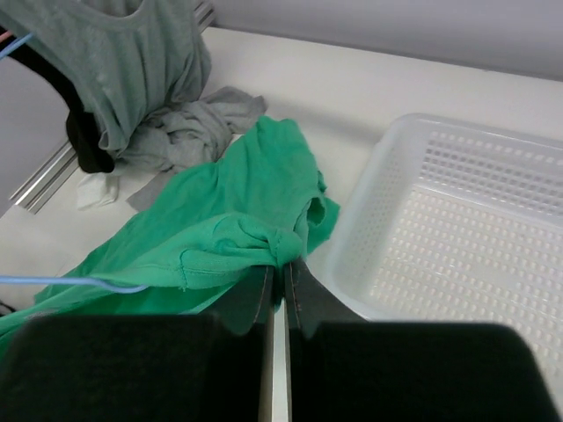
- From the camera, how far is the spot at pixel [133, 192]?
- That's 60.2 cm.
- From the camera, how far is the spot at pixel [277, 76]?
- That's 68.3 cm.
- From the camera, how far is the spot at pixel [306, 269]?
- That's 11.5 cm.
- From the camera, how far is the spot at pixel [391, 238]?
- That's 46.2 cm.
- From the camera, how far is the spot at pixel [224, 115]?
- That's 61.2 cm.
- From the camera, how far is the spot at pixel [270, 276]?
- That's 10.9 cm.
